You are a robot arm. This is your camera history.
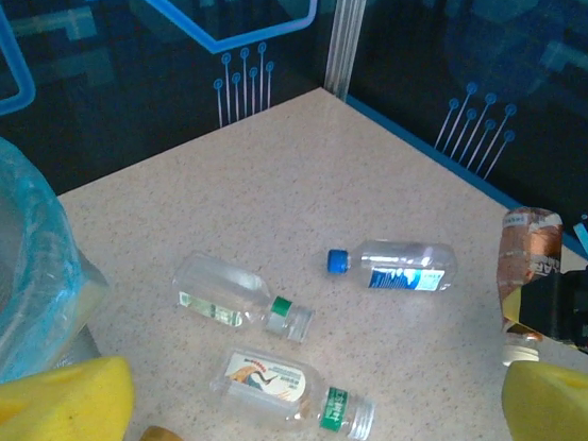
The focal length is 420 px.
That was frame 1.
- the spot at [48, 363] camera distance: 20.2 cm
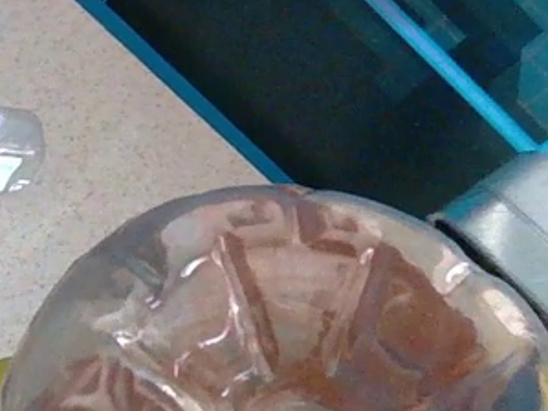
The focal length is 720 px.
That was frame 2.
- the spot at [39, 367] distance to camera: 6.6 cm
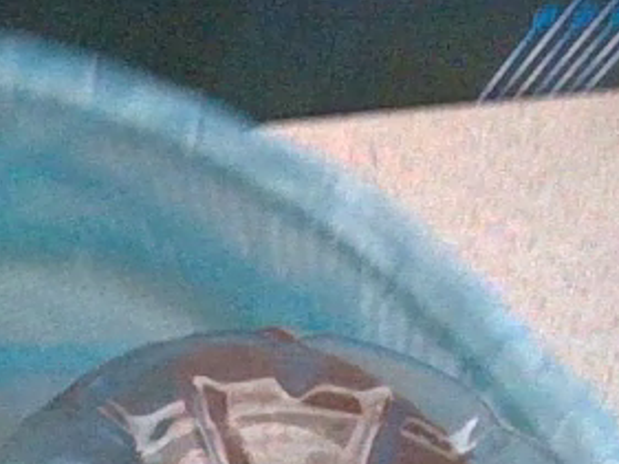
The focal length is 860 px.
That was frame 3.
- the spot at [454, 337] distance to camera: 15.0 cm
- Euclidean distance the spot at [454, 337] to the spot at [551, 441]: 2.3 cm
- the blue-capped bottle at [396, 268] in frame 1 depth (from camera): 50.9 cm
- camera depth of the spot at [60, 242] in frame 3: 16.9 cm
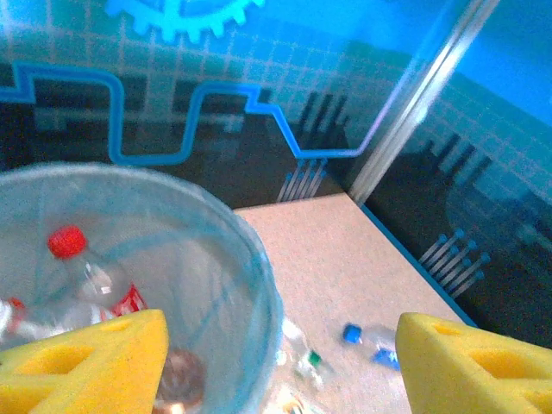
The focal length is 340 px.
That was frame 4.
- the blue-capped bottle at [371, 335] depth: 58.0 cm
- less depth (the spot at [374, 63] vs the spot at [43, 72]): the spot at [43, 72]
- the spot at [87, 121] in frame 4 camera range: 45.8 cm
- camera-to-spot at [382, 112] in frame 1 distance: 84.4 cm
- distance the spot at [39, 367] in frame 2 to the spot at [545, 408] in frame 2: 4.9 cm
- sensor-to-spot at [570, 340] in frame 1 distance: 33.9 cm
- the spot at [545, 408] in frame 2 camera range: 7.4 cm
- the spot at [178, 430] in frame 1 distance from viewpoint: 41.1 cm
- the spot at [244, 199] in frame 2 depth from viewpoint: 7.9 cm
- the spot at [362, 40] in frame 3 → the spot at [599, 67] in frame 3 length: 24.6 cm
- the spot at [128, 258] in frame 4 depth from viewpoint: 37.0 cm
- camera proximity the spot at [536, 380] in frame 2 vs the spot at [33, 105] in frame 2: the spot at [536, 380] in frame 2
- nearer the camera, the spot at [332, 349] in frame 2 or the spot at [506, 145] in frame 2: the spot at [332, 349] in frame 2
